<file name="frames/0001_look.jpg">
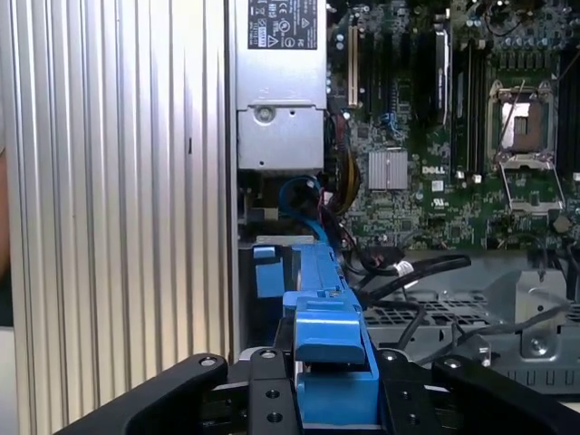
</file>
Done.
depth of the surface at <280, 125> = 10.2 inches.
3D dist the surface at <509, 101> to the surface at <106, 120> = 18.2 inches.
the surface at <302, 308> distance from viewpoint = 4.8 inches.
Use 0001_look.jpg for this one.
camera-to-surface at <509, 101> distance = 15.7 inches.
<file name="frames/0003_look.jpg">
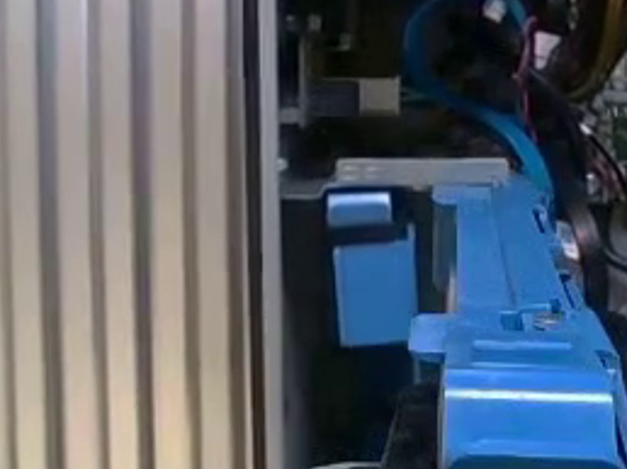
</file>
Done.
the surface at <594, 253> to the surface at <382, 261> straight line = 2.9 inches.
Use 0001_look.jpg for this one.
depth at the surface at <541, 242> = 16.2 inches.
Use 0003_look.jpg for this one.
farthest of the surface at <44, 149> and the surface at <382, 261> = The surface at <44, 149>.
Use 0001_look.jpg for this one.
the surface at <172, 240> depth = 16.8 inches.
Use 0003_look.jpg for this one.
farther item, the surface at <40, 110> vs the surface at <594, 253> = The surface at <40, 110>.
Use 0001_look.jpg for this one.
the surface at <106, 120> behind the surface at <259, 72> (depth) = 6.3 inches.
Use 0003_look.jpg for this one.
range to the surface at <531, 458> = 4.1 inches.
